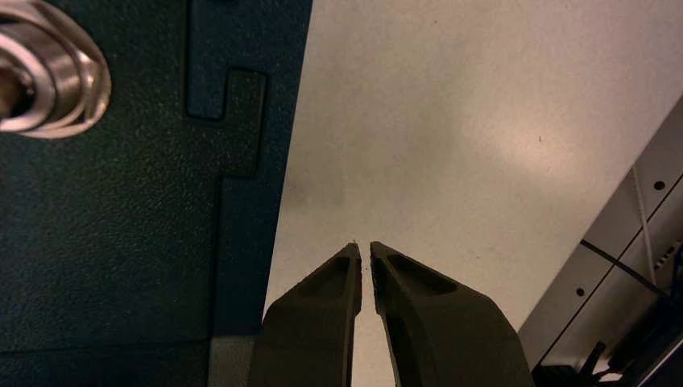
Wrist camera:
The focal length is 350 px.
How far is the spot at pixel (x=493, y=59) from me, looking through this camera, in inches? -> 6.0 inches
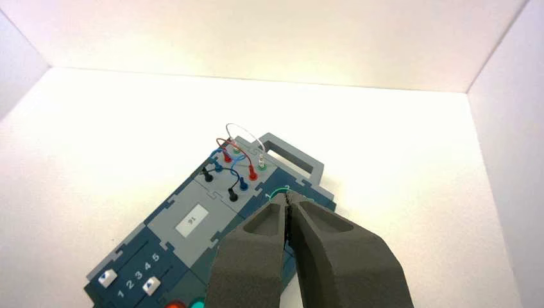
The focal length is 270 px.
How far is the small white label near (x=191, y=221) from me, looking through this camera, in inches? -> 16.4 inches
